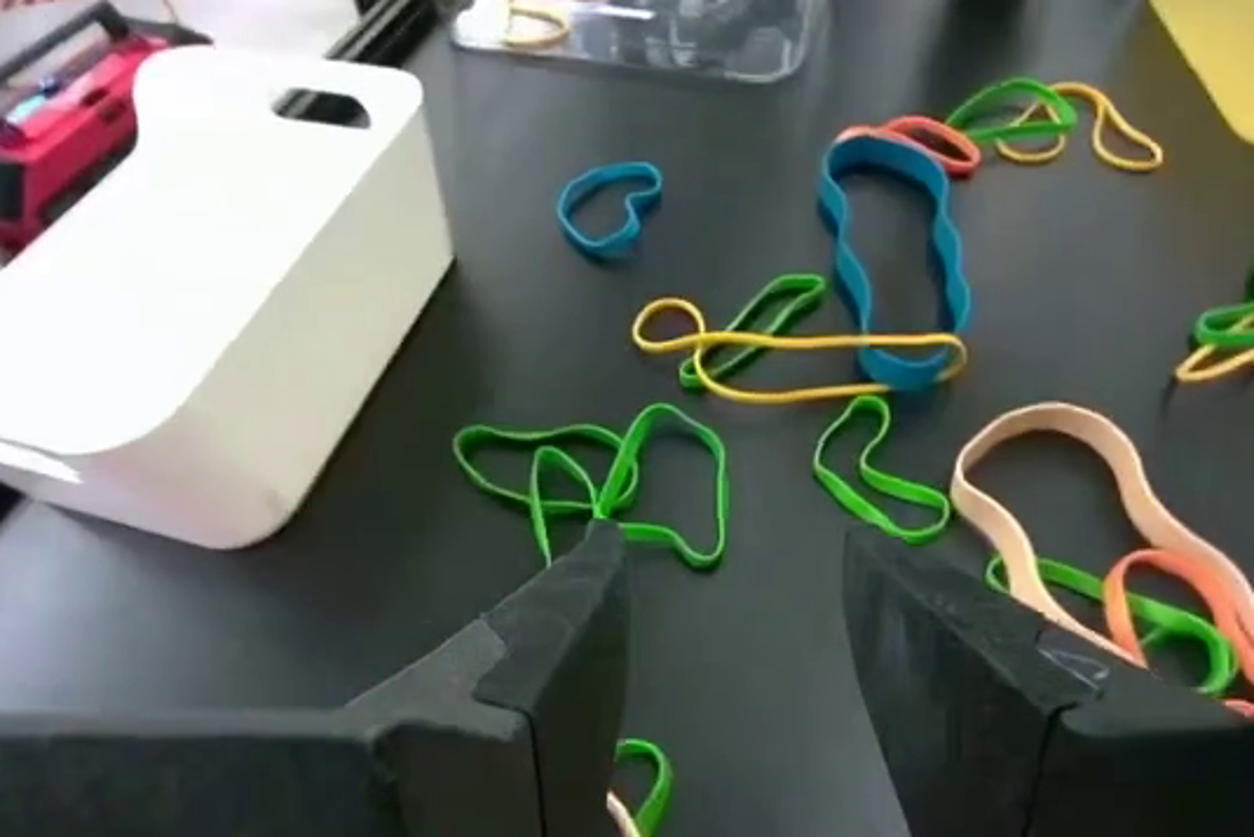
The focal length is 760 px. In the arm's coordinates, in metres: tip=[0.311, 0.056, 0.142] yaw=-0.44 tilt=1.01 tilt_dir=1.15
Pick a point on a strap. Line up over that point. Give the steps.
Strap: pixel (1062, 418)
Spot straight below the gripper: (721, 788)
Error right in the picture: about 0.134 m
Error up in the picture: about 0.125 m
Picture right, in the arm's axes = (cos(yaw), sin(yaw)) = (cos(-0.44), sin(-0.44)) = (0.905, -0.426)
Picture up, in the arm's axes = (-sin(yaw), cos(yaw)) = (0.426, 0.905)
Move = error right * picture right + error up * picture up = 0.134 * (0.905, -0.426) + 0.125 * (0.426, 0.905) = (0.175, 0.056) m
New position = tip + move = (0.311, 0.056) + (0.175, 0.056) = (0.486, 0.112) m
Length of the move = sqrt(0.175^2 + 0.056^2) = 0.184 m
Lined up before the move (within 0.02 m)? 0.184 >= 0.02, so no
